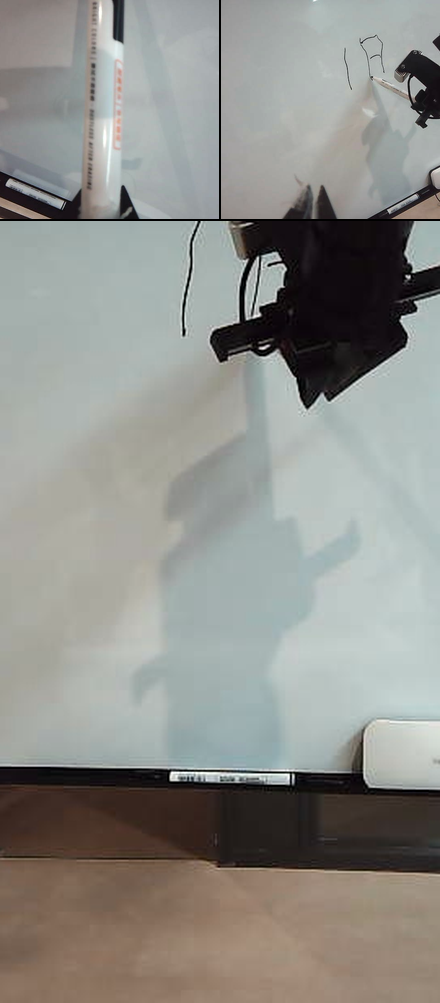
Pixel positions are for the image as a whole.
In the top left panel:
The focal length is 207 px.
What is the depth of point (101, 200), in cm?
7.6
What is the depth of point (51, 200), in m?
0.365
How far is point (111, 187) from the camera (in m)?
0.078
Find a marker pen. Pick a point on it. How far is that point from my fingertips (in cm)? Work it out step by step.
Where the fingertips would meet: at (104, 189), depth ~ 9.6 cm
Marker pen: at (101, 114), depth ~ 7.8 cm
Forward = object depth - fingertip depth = 7.8 - 9.6 = -1.8 cm
Right of the fingertips ~ 0.0 cm
Down from the fingertips ~ -3.5 cm
Straight-line distance = sqrt(forward**2 + right**2 + down**2) = sqrt((-1.8)**2 + 0.0**2 + (-3.5)**2) = 3.9 cm
